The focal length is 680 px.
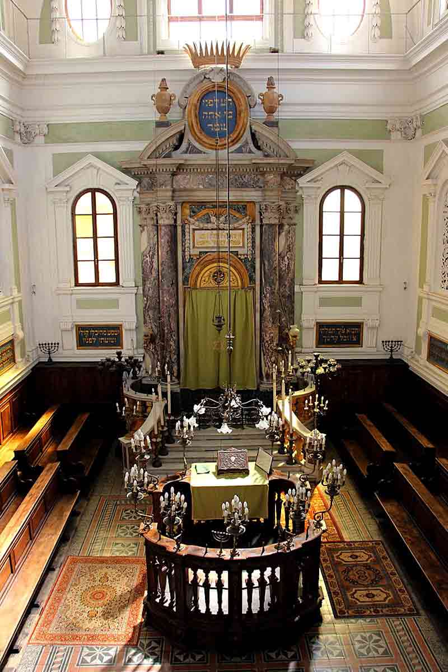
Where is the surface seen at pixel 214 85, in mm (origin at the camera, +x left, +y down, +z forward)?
(190, -4853, 13078)

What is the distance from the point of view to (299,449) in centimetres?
1223

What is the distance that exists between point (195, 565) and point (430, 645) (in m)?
2.92

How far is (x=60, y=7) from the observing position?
540 inches

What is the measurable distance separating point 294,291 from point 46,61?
6.85m

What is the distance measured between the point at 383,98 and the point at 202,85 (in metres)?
3.77

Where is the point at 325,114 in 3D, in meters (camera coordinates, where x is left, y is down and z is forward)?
(-2.09, -4.59, 13.98)

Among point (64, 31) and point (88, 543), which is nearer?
point (88, 543)

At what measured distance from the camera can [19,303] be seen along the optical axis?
13.8 metres

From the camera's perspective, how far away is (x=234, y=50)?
12.9 m

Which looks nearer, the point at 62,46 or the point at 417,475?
the point at 417,475

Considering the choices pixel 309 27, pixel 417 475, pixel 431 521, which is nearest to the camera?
pixel 431 521

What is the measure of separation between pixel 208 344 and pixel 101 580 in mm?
5982

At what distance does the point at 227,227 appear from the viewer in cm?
1388

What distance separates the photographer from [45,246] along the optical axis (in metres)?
14.3

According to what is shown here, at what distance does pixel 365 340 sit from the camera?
48.5 feet

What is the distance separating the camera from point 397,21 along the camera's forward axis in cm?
1381

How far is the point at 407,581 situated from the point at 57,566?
194 inches

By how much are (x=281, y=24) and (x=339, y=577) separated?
10651 mm

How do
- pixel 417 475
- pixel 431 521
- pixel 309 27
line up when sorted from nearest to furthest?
pixel 431 521, pixel 417 475, pixel 309 27

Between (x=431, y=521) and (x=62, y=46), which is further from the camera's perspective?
(x=62, y=46)

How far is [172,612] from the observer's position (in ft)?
26.5

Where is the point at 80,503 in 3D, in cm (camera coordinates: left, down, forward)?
(247, 288, 1165)
